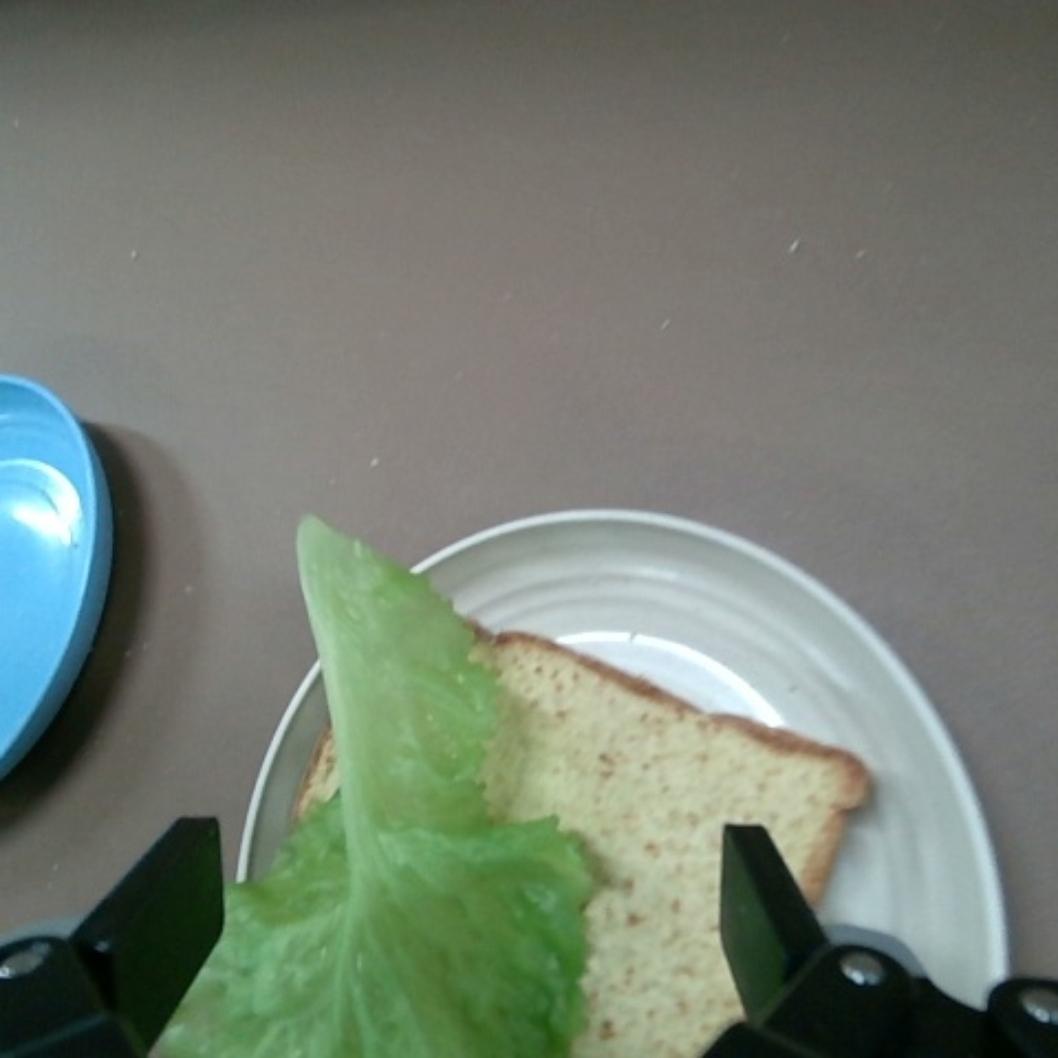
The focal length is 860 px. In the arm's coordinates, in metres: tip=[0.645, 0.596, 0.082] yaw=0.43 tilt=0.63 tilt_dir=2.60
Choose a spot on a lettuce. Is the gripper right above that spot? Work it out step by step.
Lettuce: pixel (408, 926)
Spot straight below the gripper: (581, 851)
Gap right in the picture ≈ -0.033 m
Gap up in the picture ≈ -0.016 m
Picture right, in the arm's axes = (cos(yaw), sin(yaw)) = (cos(0.43), sin(0.43)) = (0.909, 0.417)
Picture up, in the arm's axes = (-sin(yaw), cos(yaw)) = (-0.417, 0.909)
Move = gap right · picture right + gap up · picture up = -0.033 · (0.909, 0.417) + (-0.016) · (-0.417, 0.909) = (-0.023, -0.028) m
Goal = tip + move = (0.645, 0.596) + (-0.023, -0.028) = (0.622, 0.568) m
Distance to move = √((-0.023)² + (-0.028)²) = 0.036 m
Lined up (within 0.02 m)? 0.036 ≥ 0.02, so no
